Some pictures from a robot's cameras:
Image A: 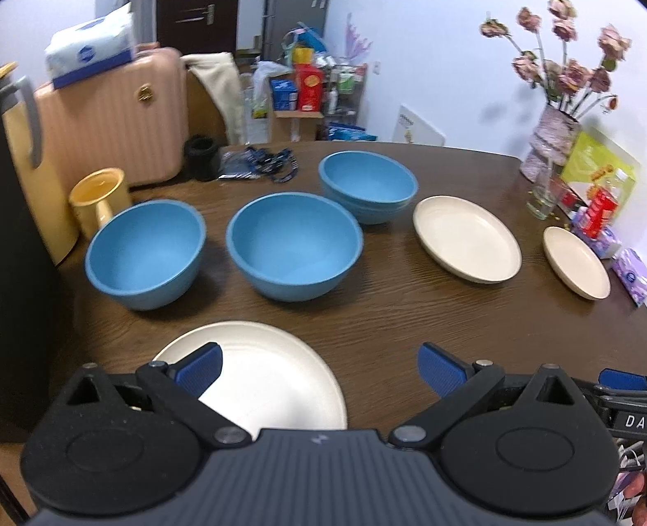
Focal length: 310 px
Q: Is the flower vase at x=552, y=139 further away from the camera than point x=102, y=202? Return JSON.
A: {"value": true}
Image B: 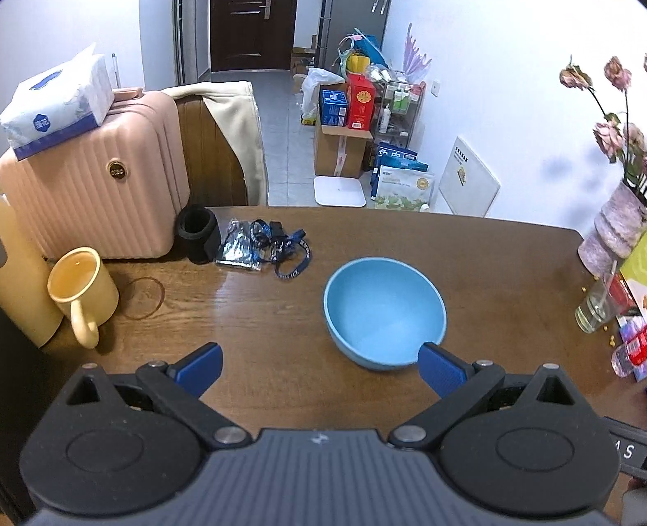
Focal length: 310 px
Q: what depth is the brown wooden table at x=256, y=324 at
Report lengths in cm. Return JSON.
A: {"value_cm": 38.3}
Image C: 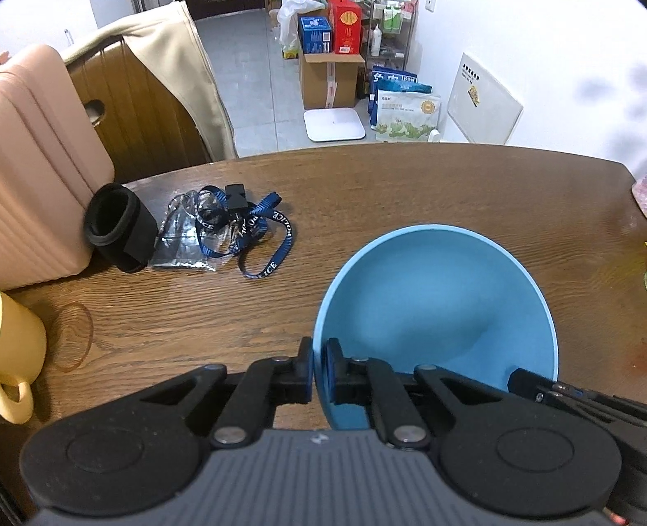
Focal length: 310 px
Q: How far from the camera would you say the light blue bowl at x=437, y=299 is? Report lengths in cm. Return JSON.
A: {"value_cm": 18.9}
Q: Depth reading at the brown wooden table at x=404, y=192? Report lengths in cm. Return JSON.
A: {"value_cm": 32.1}
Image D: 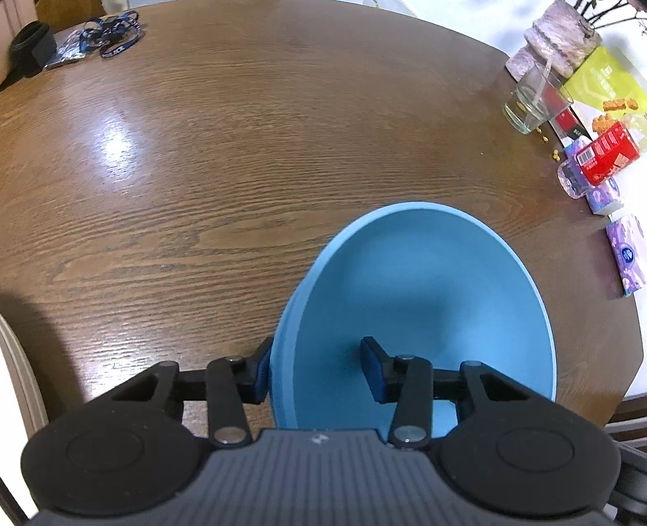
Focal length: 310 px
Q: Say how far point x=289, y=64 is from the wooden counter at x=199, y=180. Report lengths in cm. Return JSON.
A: {"value_cm": 18.1}
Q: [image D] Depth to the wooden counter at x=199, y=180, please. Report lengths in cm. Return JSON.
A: {"value_cm": 21.4}
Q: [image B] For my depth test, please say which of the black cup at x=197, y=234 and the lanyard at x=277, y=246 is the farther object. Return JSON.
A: {"value": "lanyard"}
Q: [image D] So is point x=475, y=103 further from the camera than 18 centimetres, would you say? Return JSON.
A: {"value": true}
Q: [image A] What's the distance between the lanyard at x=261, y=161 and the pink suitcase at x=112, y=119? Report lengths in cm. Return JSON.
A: {"value_cm": 27.8}
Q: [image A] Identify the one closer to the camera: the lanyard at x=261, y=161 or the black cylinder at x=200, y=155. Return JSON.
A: {"value": "black cylinder"}
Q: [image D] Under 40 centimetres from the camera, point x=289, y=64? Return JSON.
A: {"value": true}
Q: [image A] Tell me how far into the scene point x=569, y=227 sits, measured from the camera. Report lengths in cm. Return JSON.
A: {"value_cm": 58.9}
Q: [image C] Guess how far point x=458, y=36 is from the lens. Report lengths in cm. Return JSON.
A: {"value_cm": 95.5}
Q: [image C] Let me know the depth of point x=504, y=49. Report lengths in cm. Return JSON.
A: {"value_cm": 73.3}
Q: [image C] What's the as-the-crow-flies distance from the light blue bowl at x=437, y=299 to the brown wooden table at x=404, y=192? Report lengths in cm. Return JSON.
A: {"value_cm": 16.6}
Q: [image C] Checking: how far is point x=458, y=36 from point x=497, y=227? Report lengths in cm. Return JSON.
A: {"value_cm": 119.7}
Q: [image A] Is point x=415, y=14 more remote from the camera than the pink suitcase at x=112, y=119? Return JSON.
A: {"value": true}
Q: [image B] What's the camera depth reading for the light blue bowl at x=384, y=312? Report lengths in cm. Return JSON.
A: {"value_cm": 40.1}
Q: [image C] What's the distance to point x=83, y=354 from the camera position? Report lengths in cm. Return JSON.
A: {"value_cm": 22.1}
